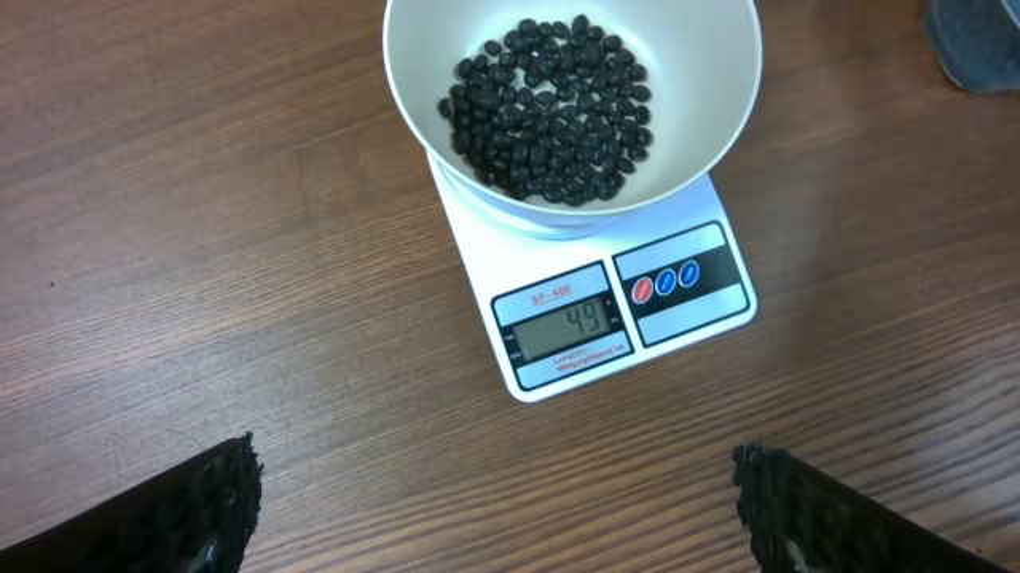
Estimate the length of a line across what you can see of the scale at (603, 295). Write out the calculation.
Actual size ~ 15.0 cm
Opposite edges: (472, 282), (717, 196)
Apparent size = sqrt((717 - 472)**2 + (282 - 196)**2) = 260 px
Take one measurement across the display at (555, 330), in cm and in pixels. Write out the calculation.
Actual size ~ 5.1 cm
Opposite edges: (520, 344), (605, 312)
Apparent size = sqrt((605 - 520)**2 + (344 - 312)**2) = 91 px
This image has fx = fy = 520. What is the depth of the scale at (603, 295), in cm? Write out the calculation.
Depth = focal length * actual size / apparent size = 520 * 15.0 / 260 = 30.0 cm
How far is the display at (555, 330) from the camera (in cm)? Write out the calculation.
Depth = focal length * actual size / apparent size = 520 * 5.1 / 91 = 29.1 cm
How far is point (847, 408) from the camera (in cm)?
30.4
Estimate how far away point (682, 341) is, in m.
0.293
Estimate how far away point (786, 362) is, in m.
0.308
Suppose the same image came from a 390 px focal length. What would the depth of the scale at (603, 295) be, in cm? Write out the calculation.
Depth = focal length * actual size / apparent size = 390 * 15.0 / 260 = 22.5 cm
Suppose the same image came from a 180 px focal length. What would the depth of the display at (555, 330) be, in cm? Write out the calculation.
Depth = focal length * actual size / apparent size = 180 * 5.1 / 91 = 10.1 cm
